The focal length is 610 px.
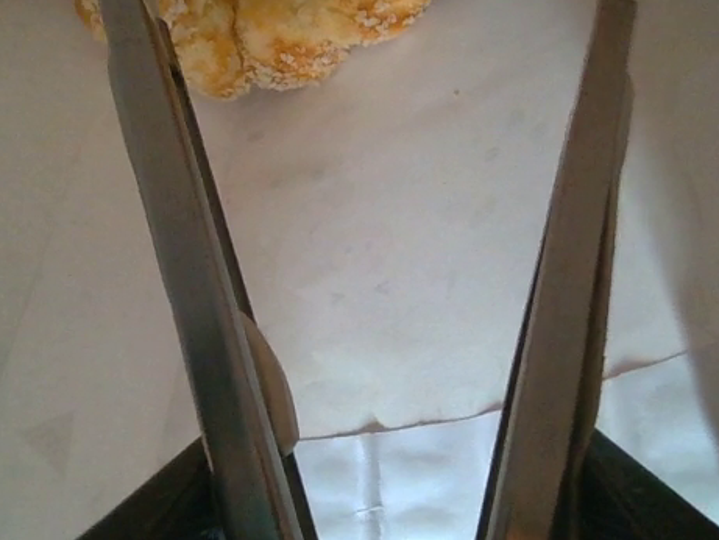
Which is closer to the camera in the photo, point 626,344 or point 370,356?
point 626,344

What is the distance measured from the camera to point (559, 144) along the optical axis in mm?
232

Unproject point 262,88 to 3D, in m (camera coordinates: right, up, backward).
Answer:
(-0.049, 0.092, -0.307)

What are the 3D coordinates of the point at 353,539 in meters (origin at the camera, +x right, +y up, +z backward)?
(-0.003, -0.141, -0.324)

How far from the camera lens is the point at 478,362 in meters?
0.27

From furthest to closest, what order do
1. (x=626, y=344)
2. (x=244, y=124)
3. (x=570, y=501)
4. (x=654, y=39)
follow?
(x=244, y=124) → (x=626, y=344) → (x=654, y=39) → (x=570, y=501)

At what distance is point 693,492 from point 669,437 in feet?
0.07

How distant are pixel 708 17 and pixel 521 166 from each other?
82 millimetres

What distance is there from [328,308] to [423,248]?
64 mm

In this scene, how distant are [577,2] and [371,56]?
0.09m

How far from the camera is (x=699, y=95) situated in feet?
0.66

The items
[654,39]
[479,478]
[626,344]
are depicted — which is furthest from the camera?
[479,478]

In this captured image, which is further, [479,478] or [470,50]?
[479,478]

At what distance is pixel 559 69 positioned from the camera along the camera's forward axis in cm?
22.7

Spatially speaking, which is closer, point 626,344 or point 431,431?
point 626,344

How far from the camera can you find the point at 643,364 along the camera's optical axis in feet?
0.74

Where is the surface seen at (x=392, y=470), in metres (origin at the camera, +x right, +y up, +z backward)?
(0.016, -0.099, -0.302)

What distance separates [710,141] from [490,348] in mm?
118

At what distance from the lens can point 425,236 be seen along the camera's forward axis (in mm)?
272

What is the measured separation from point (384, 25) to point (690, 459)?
0.696 ft

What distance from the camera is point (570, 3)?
0.723ft

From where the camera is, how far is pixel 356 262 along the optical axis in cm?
29.5

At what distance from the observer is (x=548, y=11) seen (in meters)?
0.23
